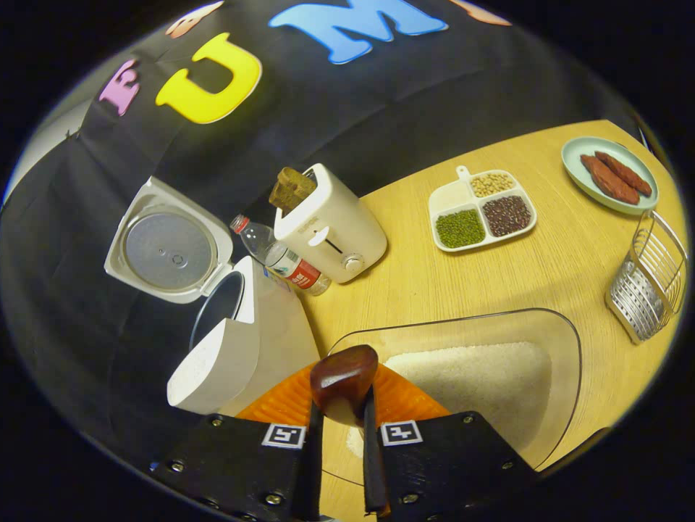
How far away does the white toaster sit from the point where this was shot? Answer: ~322 millimeters
Is there a white rice cooker in view? (Y/N) Answer: Y
What is the distance between the camera and the point at column 384, row 191? Answer: ~524 millimeters
The point at column 440, row 263 closer than the point at column 393, row 125? (Y/N) Answer: Y
